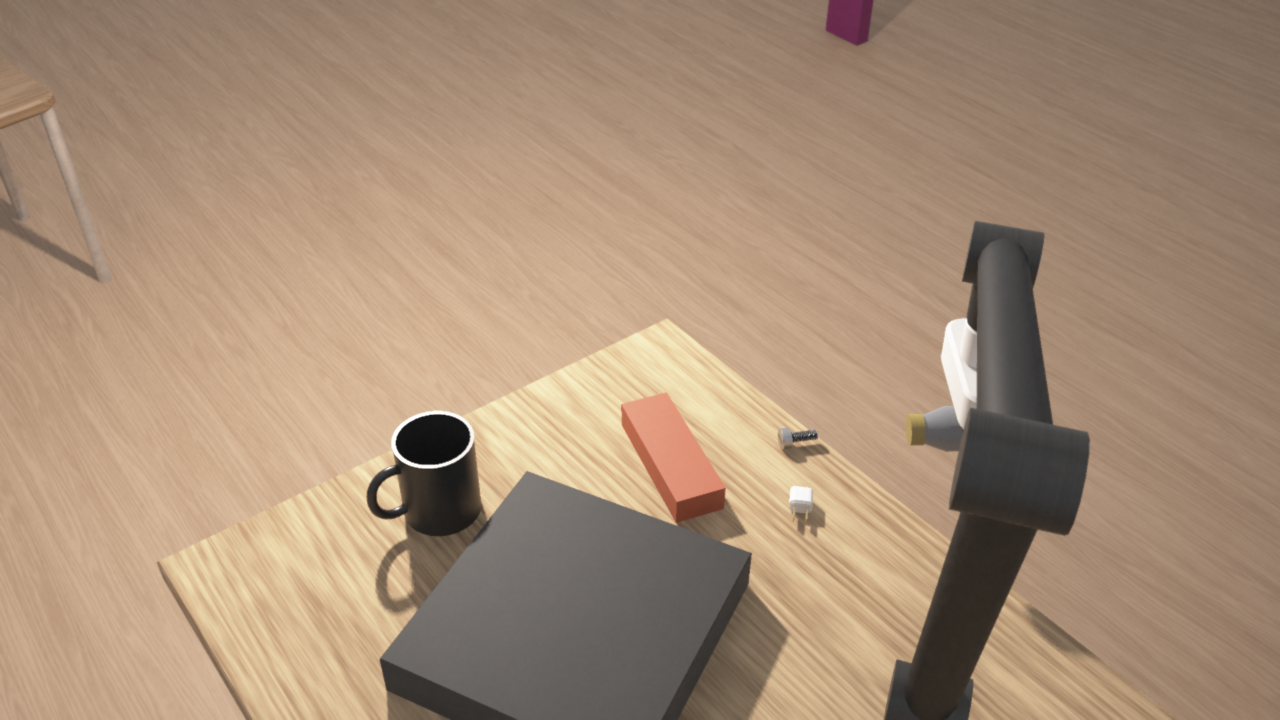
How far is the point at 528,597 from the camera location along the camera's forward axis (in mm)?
1049

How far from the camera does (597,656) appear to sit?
1002mm

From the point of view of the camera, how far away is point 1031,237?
3.136ft

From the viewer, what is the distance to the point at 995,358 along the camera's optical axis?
2.253 feet

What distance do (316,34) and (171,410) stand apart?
1732 mm

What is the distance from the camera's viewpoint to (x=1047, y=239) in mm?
2820

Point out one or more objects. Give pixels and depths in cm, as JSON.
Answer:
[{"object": "block", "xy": [672, 457], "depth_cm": 120.9}, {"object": "bolt", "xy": [794, 437], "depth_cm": 125.8}]

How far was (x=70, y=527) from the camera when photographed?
2.092 metres

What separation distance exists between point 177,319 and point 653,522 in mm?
1776

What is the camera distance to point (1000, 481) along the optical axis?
557 mm

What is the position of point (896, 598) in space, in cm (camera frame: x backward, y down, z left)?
(-111.1, 22.6, -24.3)

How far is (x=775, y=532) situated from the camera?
117.3 cm

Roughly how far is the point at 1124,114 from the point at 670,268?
1500 millimetres

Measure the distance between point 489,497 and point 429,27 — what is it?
2.810 m

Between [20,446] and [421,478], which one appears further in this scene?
[20,446]

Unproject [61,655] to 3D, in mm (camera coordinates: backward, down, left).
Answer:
(-1884, 475, 929)

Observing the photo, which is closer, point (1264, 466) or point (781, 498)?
point (781, 498)

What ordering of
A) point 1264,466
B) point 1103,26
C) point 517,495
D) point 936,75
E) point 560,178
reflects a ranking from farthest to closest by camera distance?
point 1103,26, point 936,75, point 560,178, point 1264,466, point 517,495
